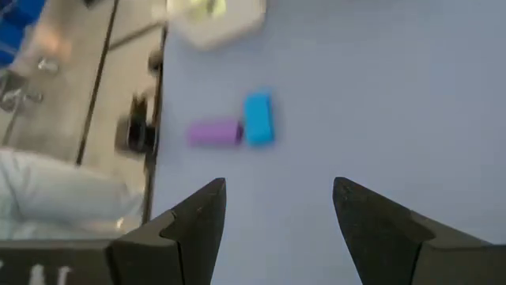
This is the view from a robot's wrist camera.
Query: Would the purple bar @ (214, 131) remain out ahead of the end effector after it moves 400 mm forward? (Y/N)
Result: N
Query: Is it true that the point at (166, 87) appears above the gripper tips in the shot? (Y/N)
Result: Y.
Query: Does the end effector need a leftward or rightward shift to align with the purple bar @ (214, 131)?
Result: Should be left.
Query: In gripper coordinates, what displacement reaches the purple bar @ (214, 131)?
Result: Move the gripper 59 mm to the left, 40 mm down and 203 mm forward.
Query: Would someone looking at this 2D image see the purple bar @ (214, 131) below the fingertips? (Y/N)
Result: N.
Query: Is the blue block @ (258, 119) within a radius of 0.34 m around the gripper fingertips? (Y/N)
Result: Y
